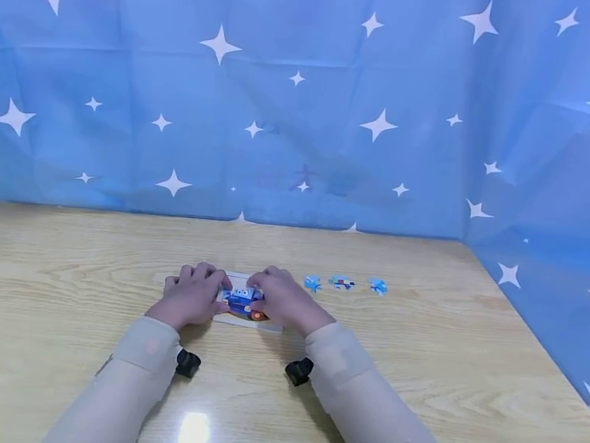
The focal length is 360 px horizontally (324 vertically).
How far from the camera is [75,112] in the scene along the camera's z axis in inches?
20.39

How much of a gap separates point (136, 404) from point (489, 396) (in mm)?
494

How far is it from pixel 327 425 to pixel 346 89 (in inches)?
21.03

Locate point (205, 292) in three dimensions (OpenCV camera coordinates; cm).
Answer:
(-13.1, 11.5, 51.8)

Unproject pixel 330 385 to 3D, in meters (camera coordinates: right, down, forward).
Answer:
(0.038, 0.209, 0.439)

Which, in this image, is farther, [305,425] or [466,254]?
[466,254]

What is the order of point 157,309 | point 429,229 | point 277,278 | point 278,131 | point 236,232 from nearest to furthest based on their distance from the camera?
point 157,309, point 277,278, point 278,131, point 236,232, point 429,229

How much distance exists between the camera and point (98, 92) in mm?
510

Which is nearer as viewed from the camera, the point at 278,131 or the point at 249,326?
the point at 249,326

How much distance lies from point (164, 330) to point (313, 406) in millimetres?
227

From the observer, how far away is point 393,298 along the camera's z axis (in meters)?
0.69

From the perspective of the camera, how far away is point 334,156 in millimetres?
693

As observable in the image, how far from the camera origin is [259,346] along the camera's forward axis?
538 mm

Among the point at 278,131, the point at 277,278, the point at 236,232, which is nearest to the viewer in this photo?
the point at 277,278

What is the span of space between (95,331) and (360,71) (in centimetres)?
58.8

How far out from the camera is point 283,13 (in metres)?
0.50

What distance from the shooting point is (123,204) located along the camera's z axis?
66.8cm

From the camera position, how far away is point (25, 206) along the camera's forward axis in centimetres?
62.1

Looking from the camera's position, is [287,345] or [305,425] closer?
[305,425]

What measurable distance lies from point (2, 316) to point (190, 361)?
28.0cm

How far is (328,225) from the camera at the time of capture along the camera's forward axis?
2.600 ft

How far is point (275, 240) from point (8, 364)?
477 millimetres

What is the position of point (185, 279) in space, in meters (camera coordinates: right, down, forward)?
(-0.171, 0.101, 0.551)
